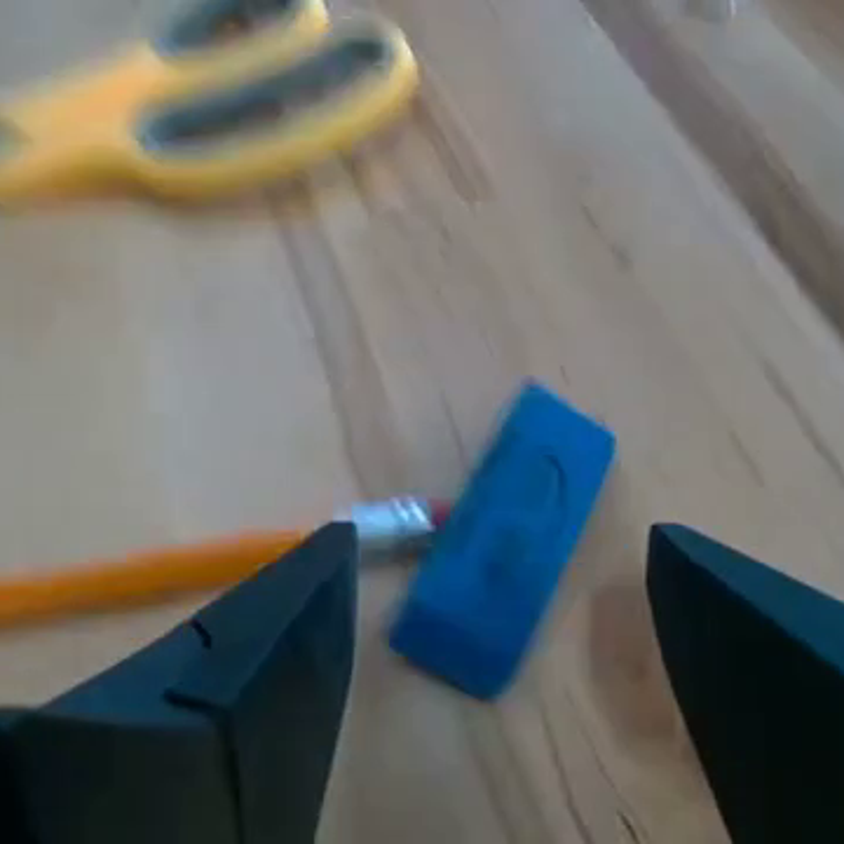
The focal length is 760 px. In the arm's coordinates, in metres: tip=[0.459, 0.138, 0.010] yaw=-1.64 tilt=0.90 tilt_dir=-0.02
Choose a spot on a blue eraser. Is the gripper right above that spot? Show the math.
Blue eraser: at (507, 538)
Going straight down, the gripper lands at: (514, 579)
Error right in the image ≈ 0.000 m
Error up in the image ≈ 0.007 m
Image right, in the arm's axes = (cos(yaw), sin(yaw)) = (cos(-1.64), sin(-1.64)) = (-0.069, -0.998)
Image up, in the arm's axes = (-sin(yaw), cos(yaw)) = (0.998, -0.069)
Move = error right × image right + error up × image up = 0.000 × (-0.069, -0.998) + 0.007 × (0.998, -0.069) = (0.007, 0.000) m
Target = tip + move = (0.459, 0.138) + (0.007, 0.000) = (0.466, 0.138) m
Length of the move = √(0.007² + 0.000²) = 0.007 m
Lined up (within 0.02 m)? 0.007 < 0.02, so yes
